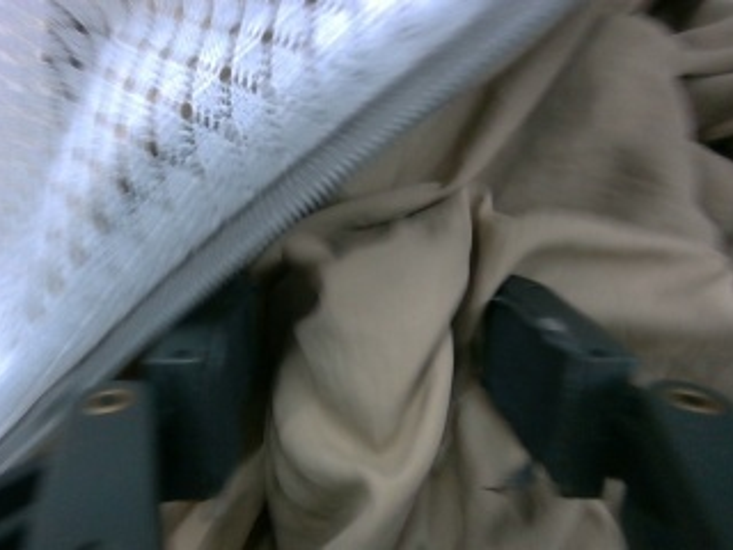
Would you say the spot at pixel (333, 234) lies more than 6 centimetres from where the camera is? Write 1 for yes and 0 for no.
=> 1
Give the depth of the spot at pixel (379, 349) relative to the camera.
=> 8.1 centimetres.
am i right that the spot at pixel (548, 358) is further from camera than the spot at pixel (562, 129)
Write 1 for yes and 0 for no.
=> 0
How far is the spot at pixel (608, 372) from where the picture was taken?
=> The depth is 7.0 centimetres.
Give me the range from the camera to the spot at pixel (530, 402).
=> Looks like 8.0 centimetres.
